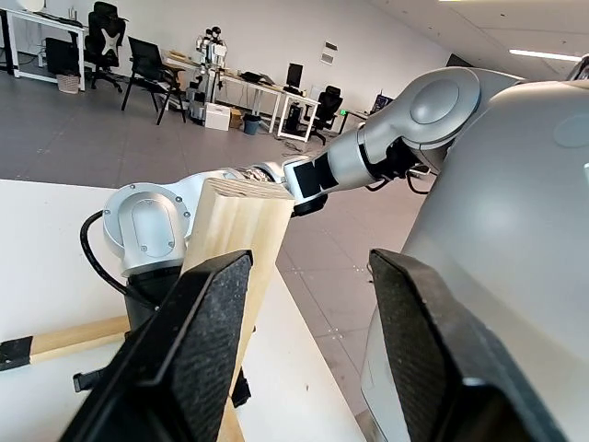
The 3D distance between point (x=464, y=95) and point (x=389, y=317) comes to 25.9 cm.
Looking through the camera, point (x=304, y=362) is about 36.0 cm away.
Measured from the camera, point (x=276, y=202) is 14.9 cm away.
Point (x=113, y=214) and point (x=304, y=362) sit about 27.2 cm from each other.
The distance from point (x=179, y=300) to point (x=342, y=408) is 32.8 cm.
Seen from the camera, point (x=342, y=408) lies at a depth of 32.5 cm.
